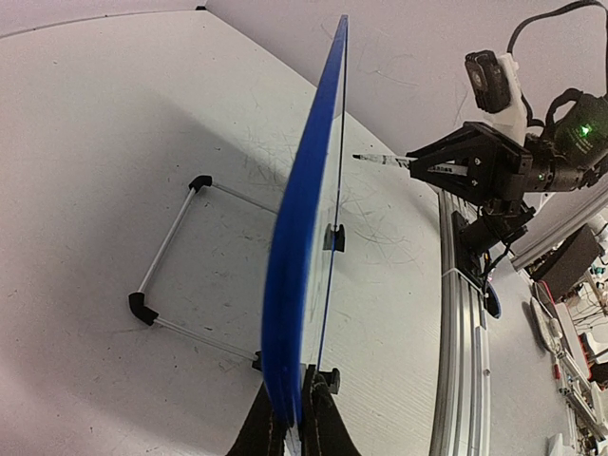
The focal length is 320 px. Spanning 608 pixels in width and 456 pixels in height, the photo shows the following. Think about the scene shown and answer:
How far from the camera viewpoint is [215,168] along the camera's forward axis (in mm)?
336

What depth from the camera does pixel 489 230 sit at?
517 millimetres

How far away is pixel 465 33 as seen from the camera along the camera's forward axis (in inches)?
20.56

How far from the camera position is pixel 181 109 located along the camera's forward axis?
14.34 inches

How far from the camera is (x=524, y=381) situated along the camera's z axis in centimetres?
44.8

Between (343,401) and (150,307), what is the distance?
177 mm

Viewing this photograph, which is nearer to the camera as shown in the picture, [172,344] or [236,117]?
[172,344]

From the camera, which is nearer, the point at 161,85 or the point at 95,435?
the point at 95,435

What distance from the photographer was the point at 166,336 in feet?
0.675

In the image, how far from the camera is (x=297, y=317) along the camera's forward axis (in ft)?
0.160

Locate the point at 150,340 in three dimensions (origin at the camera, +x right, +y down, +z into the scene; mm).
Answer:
(-100, 81, 197)

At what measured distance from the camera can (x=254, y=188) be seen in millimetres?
352

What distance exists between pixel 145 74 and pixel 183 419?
39.8cm

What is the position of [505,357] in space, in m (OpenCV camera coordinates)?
(0.369, 0.238, 0.452)

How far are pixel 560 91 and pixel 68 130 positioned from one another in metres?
0.847

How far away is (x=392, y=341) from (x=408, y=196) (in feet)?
1.081

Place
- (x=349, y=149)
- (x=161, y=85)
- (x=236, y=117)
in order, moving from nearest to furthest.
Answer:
(x=161, y=85) < (x=236, y=117) < (x=349, y=149)

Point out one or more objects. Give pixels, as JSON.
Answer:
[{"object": "wire stand", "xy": [143, 308]}]
